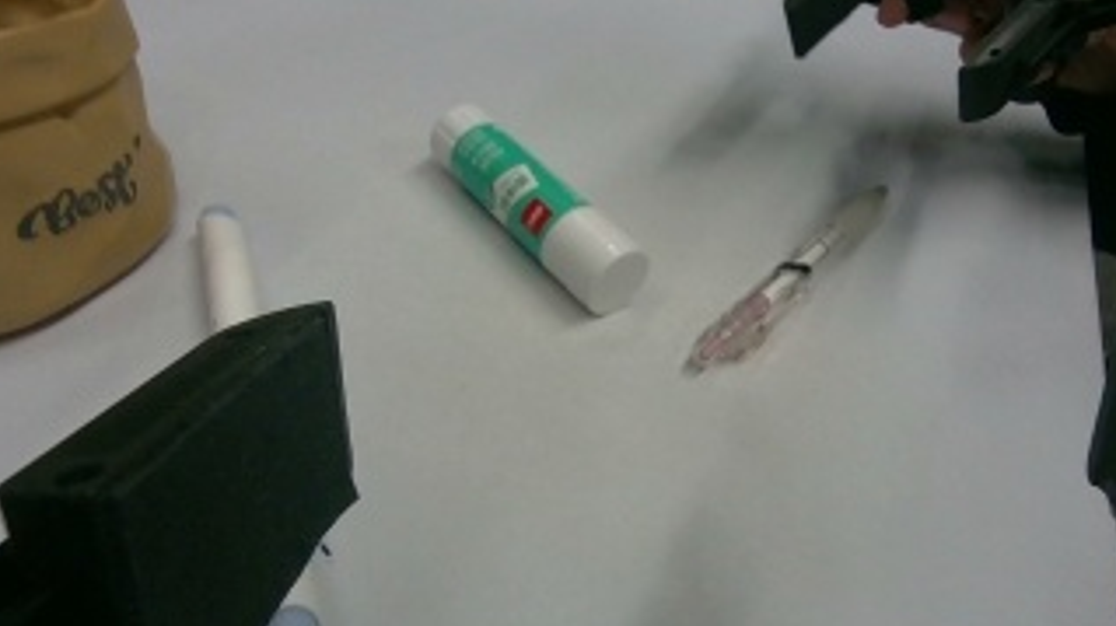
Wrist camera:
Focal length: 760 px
1. Give the horizontal direction the tan round holder at (36, 155) has to move in to be centred in the image.
right
2. Pick the tan round holder at (36, 155) as your reference: is the pen at (732, 337) to the left or to the right in the frame?
right
3. Is the width of the glue stick at (578, 243) shorter than 1 centimetre? Reply YES or NO.
NO
4. The glue stick at (578, 243): which way does the tan round holder at (36, 155) have to move to get there, right or left?
right
